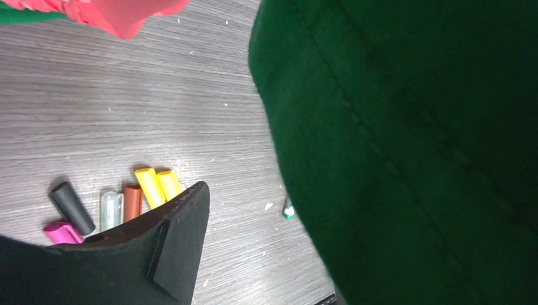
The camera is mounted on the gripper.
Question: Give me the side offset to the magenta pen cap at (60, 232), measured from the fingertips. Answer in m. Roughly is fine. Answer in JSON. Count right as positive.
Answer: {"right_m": -0.14}

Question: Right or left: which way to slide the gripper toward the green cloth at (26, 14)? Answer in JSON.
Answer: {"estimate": "left"}

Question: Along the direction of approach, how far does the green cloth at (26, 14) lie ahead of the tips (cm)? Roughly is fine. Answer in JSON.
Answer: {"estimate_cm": 8}

